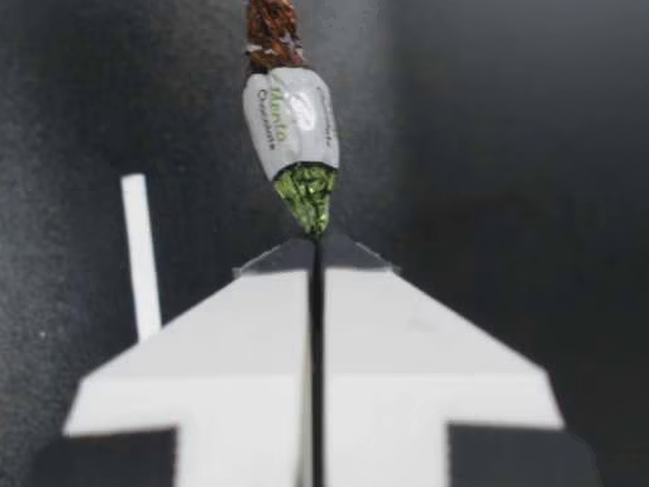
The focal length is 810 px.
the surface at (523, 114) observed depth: 37.2 centimeters
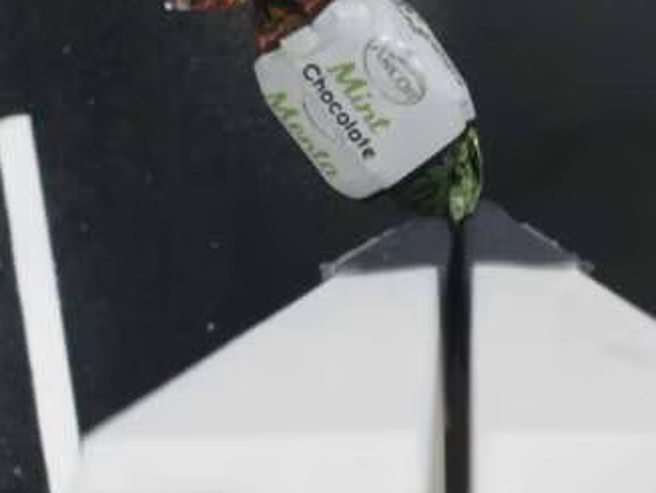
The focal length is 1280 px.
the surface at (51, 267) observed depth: 32.0 centimeters
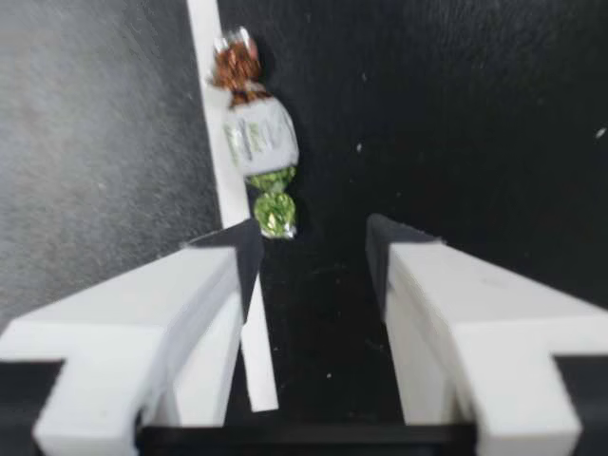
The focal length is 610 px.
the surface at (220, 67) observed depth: 16.7 centimeters
